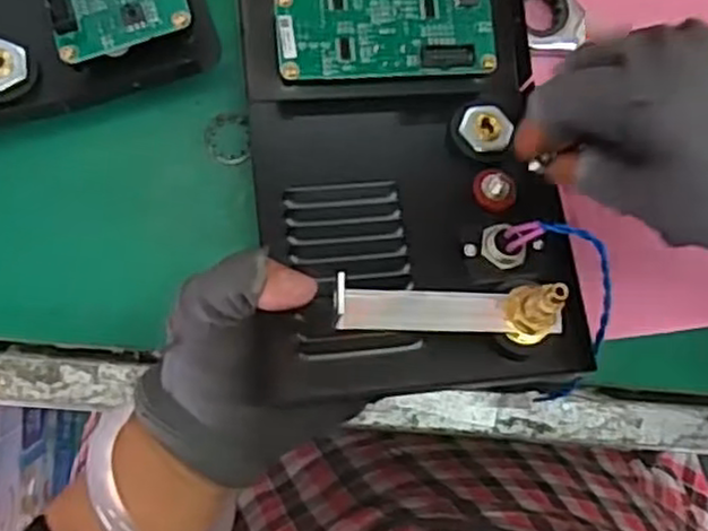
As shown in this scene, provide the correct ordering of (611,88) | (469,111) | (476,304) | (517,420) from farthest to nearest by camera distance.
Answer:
(517,420) → (469,111) → (476,304) → (611,88)

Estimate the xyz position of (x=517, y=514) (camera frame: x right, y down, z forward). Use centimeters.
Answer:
(6.9, 10.5, 34.6)

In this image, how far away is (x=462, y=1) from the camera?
35.0 cm

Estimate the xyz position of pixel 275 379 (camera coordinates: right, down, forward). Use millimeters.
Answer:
(-31, 44, 316)

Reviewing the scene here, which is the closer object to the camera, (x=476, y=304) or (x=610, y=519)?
(x=476, y=304)

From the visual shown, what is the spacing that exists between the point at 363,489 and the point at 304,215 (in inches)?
5.14

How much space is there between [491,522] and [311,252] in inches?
5.29

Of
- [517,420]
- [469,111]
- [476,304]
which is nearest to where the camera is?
[476,304]

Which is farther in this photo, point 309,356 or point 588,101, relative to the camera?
point 309,356

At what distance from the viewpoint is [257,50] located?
34.8 cm

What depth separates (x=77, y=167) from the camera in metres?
0.36

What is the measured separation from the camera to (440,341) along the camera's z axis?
0.33m

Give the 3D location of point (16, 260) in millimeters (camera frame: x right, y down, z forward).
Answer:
(-153, -2, 366)

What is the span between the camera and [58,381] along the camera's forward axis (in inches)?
14.18

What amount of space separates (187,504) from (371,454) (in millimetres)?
100

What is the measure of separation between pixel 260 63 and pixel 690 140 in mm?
180

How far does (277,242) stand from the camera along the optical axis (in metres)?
0.33

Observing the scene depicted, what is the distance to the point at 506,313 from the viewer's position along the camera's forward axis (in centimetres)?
31.4

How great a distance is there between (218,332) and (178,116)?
115 mm

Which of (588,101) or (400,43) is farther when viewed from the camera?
(400,43)

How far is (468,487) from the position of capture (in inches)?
14.41

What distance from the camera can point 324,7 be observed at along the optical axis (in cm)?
34.1

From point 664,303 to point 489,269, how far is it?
112mm
